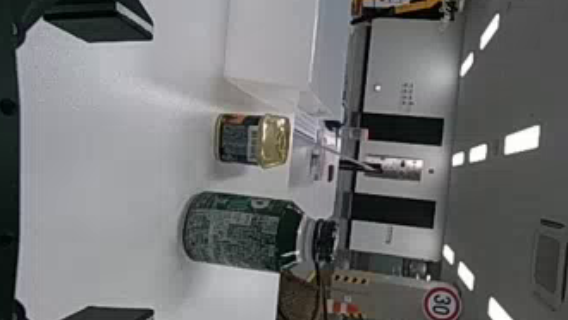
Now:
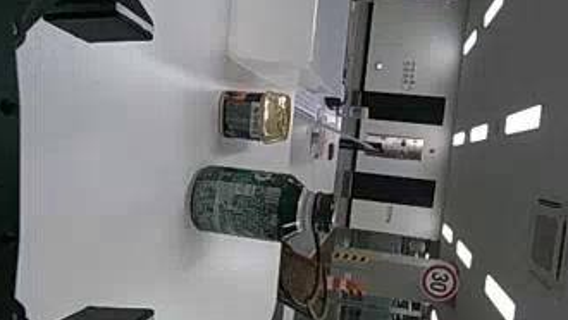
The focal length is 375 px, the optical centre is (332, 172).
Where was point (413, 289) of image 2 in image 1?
[415, 313]
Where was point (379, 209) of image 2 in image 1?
[379, 230]
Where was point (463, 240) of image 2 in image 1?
[465, 261]
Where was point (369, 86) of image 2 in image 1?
[368, 107]
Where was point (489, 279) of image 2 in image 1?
[492, 301]
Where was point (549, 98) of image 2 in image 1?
[547, 119]
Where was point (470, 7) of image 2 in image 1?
[466, 31]
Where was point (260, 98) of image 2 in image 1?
[258, 122]
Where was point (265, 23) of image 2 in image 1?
[264, 44]
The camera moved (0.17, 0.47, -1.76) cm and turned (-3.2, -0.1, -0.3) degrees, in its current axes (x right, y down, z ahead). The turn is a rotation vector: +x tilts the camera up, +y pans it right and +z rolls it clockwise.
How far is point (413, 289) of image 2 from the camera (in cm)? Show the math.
In image 1: (415, 313)
Lens distortion: small
Corrected for the turn = (415, 313) rotated by (3.2, 0.1, 0.3) degrees = (413, 290)
Disparity in y = 290 − 289 = 1 px, too small to triangulate
Estimated depth ≈ 725.6 cm
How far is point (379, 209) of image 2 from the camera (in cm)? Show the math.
In image 1: (379, 230)
Lens distortion: small
Corrected for the turn = (379, 230) rotated by (3.2, 0.1, 0.3) degrees = (379, 209)
Disparity in x = 379 − 379 = 0 px, too small to triangulate
Estimated depth ≈ 960.5 cm
